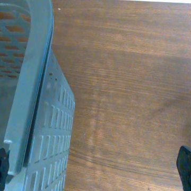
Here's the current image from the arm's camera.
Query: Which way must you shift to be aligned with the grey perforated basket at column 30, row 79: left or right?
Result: Going by the photo, left.
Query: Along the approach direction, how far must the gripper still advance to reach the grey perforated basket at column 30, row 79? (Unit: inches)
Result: I'd say 1.7 in.
